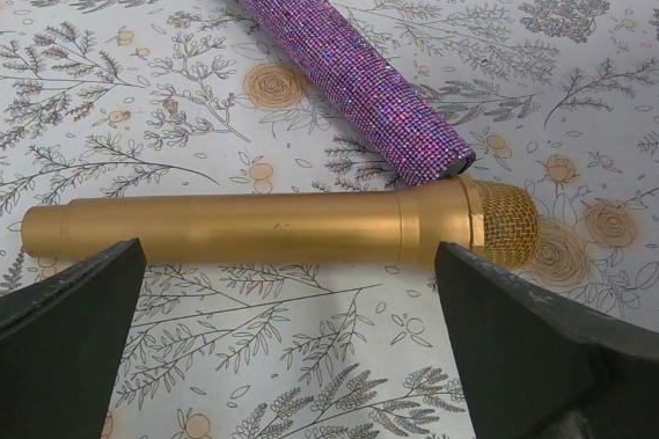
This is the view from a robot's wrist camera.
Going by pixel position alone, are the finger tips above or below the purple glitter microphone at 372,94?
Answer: Below.
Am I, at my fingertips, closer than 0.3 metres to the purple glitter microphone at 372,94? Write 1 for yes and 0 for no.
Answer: 1
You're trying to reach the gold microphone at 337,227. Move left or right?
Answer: Right.
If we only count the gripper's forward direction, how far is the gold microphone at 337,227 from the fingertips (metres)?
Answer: 0.049 metres.
